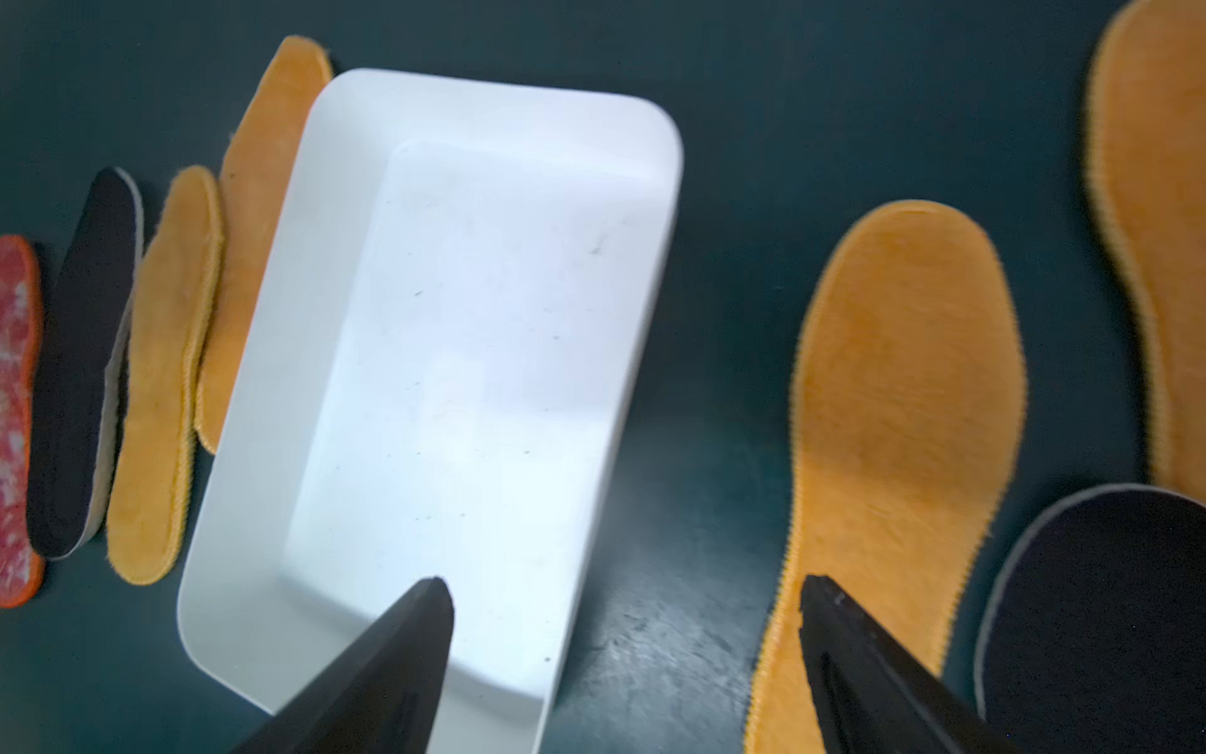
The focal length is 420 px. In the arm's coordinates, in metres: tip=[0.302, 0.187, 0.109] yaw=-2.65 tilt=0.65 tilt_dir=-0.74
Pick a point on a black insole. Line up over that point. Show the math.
Black insole: at (1090, 653)
Where the gripper would land: (678, 524)
Error right in the picture ~ 0.145 m
Error up in the picture ~ -0.034 m
Picture right, in the arm's axes = (cos(yaw), sin(yaw)) = (cos(-2.65), sin(-2.65)) = (-0.882, -0.472)
Picture up, in the arm's axes = (-sin(yaw), cos(yaw)) = (0.472, -0.882)
Move = error right * picture right + error up * picture up = 0.145 * (-0.882, -0.472) + (-0.034) * (0.472, -0.882) = (-0.144, -0.038) m
New position = tip + move = (0.302, 0.187) + (-0.144, -0.038) = (0.158, 0.149) m
Distance to move = sqrt((-0.144)**2 + (-0.038)**2) = 0.149 m
Lined up before the move (within 0.02 m)? 0.149 >= 0.02, so no
